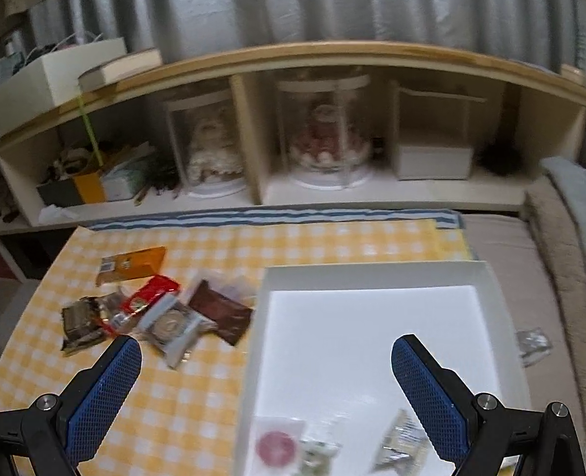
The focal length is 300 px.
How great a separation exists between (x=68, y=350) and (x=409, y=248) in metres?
0.54

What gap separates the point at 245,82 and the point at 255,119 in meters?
0.08

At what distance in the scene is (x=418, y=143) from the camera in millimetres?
547

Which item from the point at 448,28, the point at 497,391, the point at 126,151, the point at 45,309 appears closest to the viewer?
the point at 497,391

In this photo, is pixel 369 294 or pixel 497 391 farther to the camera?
pixel 369 294

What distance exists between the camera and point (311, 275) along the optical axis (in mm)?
391

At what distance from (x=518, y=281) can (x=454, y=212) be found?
0.562 ft

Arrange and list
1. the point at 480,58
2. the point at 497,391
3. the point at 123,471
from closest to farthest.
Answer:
the point at 123,471 < the point at 497,391 < the point at 480,58

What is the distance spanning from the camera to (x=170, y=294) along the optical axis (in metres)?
0.38

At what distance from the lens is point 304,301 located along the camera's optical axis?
1.303 feet

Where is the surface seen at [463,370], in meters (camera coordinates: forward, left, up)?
(0.298, -0.209, -0.155)

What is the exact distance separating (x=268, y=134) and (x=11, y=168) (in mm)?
715

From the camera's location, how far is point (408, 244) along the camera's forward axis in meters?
0.44

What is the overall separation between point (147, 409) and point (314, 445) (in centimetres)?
20.2

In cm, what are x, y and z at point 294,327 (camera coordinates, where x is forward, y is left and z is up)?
(37.0, -0.3, -11.2)

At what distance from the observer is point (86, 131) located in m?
0.71

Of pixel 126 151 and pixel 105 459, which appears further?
pixel 126 151

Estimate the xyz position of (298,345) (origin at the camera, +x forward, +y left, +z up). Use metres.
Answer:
(0.352, -0.008, -0.130)

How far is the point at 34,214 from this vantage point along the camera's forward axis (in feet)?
2.08

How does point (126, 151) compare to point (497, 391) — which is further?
point (126, 151)

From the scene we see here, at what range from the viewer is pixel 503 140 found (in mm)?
641

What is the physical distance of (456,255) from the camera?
422 mm

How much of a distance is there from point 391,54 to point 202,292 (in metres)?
0.43
